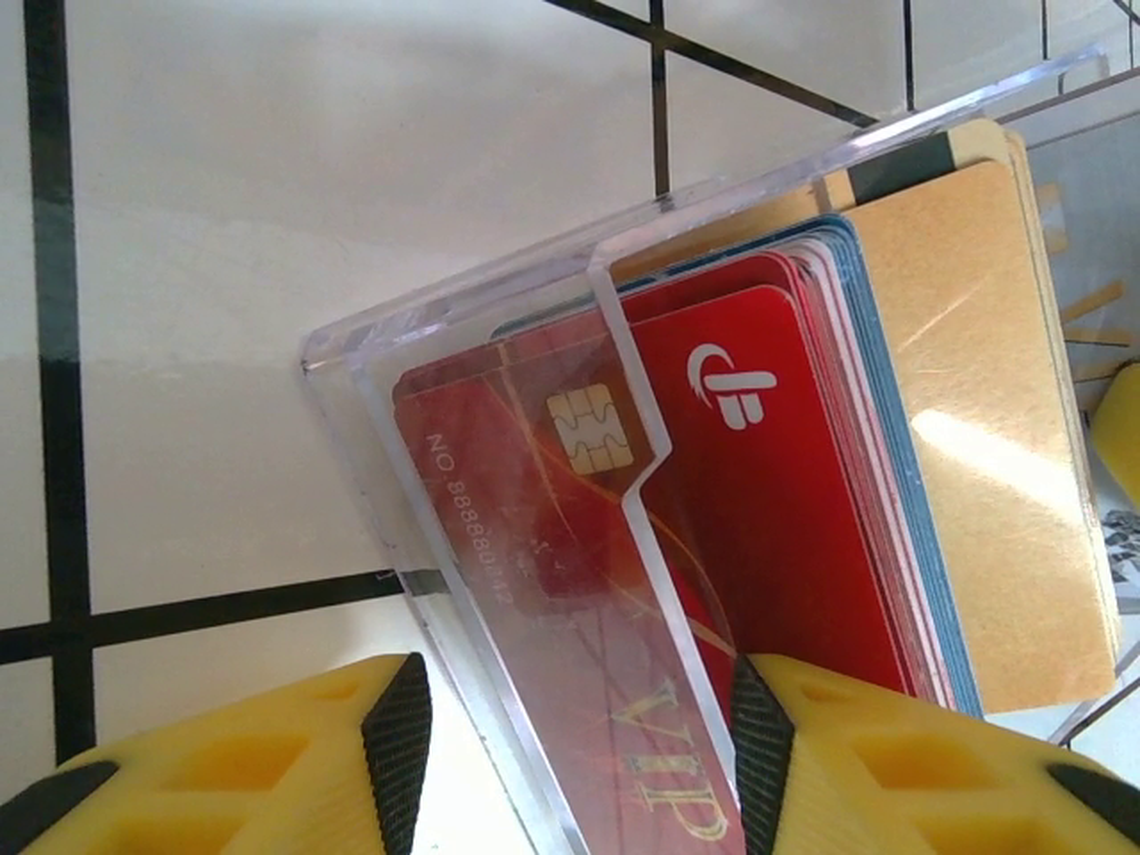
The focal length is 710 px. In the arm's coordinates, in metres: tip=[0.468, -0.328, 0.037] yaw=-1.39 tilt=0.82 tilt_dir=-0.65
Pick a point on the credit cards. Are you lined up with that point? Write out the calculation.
Credit cards: at (786, 483)
Where the gripper would land if lowered vertically: (574, 686)
Offset right in the image ≈ 0.008 m
Offset up in the image ≈ 0.028 m
Image right, in the arm's axes = (cos(yaw), sin(yaw)) = (cos(-1.39), sin(-1.39)) = (0.180, -0.984)
Image up, in the arm's axes = (-sin(yaw), cos(yaw)) = (0.984, 0.180)
Move = offset right * image right + offset up * image up = 0.008 * (0.180, -0.984) + 0.028 * (0.984, 0.180) = (0.029, -0.003) m
Target = tip + move = (0.468, -0.328) + (0.029, -0.003) = (0.497, -0.331) m
Distance to move = sqrt(0.029^2 + (-0.003)^2) = 0.029 m
Lined up (within 0.02 m)? 0.029 >= 0.02, so no
